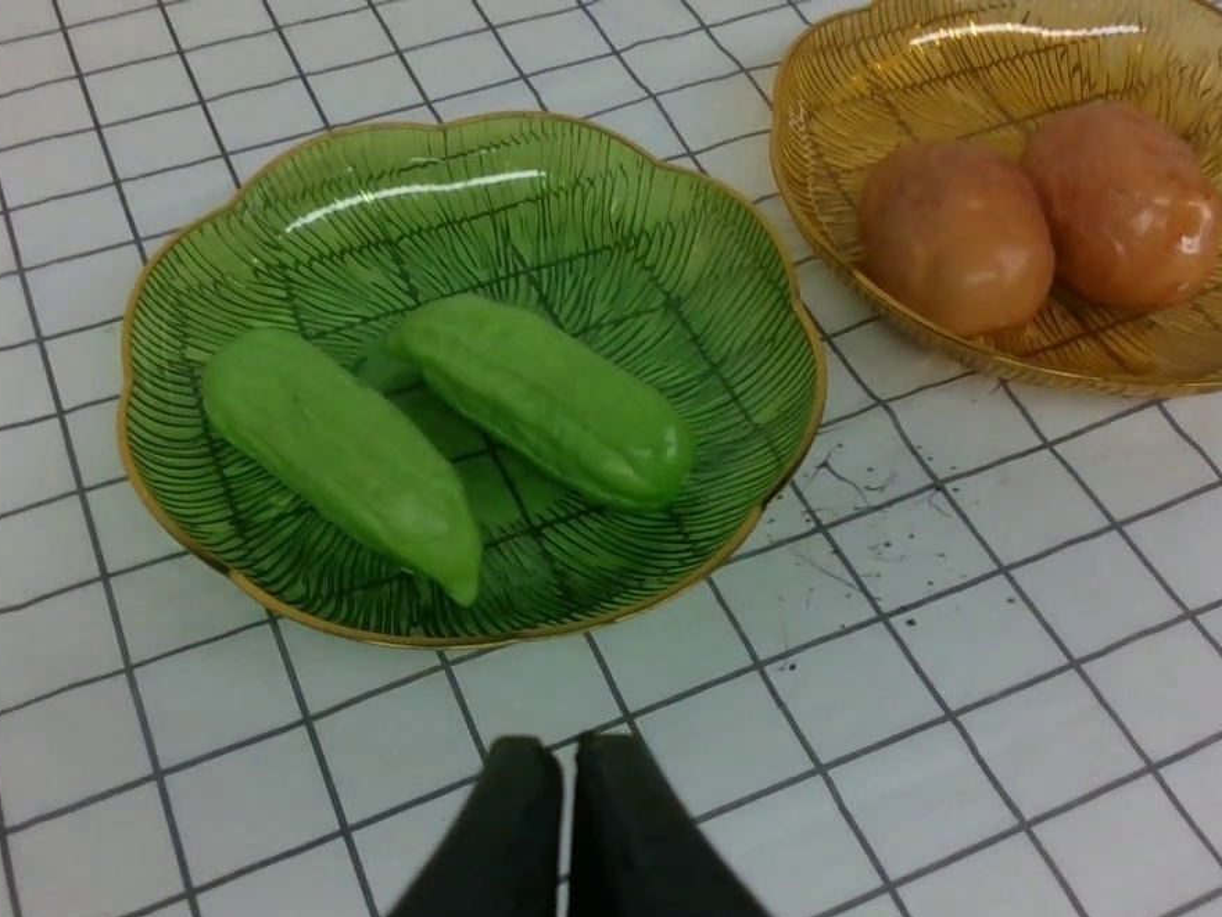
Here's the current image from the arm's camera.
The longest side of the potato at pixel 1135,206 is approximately 8.3 cm.
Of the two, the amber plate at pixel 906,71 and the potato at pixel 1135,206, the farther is the amber plate.
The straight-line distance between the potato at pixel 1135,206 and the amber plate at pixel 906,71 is 14.9 cm.
